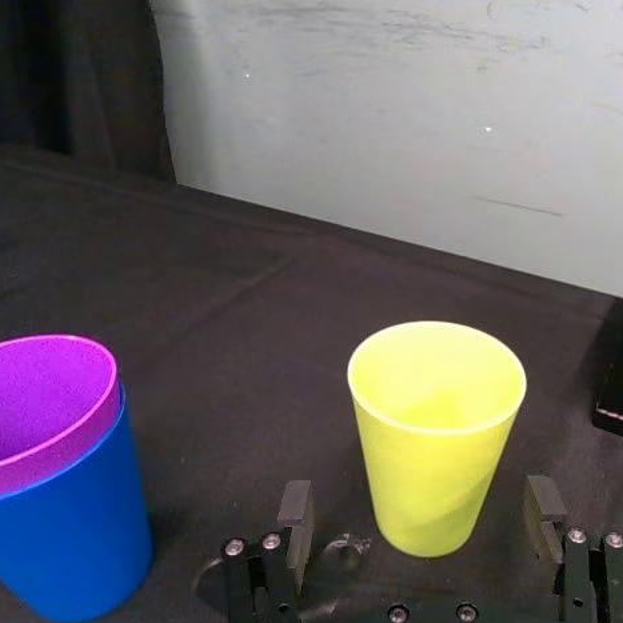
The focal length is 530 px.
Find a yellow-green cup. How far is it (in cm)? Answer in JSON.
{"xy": [434, 447], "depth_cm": 16.7}
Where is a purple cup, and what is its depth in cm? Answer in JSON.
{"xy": [27, 402], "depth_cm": 19.1}
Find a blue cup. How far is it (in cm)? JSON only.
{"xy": [54, 547], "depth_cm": 16.1}
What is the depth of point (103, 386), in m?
0.185
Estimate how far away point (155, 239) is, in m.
0.469
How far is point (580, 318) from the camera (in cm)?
36.8
